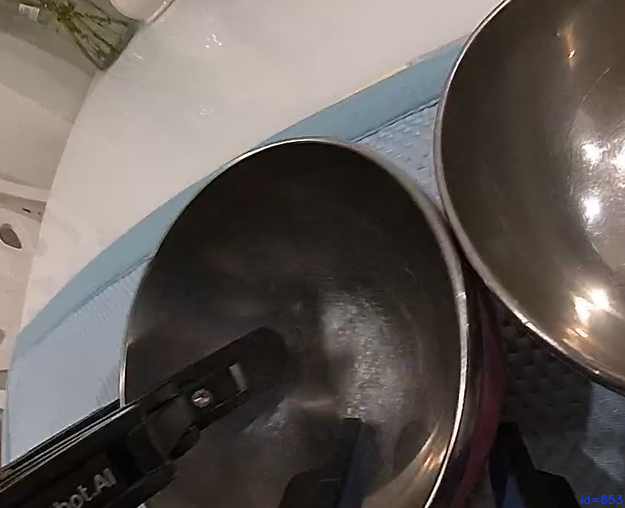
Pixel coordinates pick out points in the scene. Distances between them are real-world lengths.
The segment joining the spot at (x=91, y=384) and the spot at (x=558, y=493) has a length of 12.2 in.
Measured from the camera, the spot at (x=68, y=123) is 27.6 in away.
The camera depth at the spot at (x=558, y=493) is 2.9 in.
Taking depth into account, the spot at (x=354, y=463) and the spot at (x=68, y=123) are 31.1 in apart.
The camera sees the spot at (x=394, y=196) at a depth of 4.8 in.
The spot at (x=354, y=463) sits 3.7 in from the camera.
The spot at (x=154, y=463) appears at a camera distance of 4.1 in.
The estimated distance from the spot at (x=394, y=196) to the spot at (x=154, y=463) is 3.6 in.
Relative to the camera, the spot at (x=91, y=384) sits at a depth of 11.8 in.
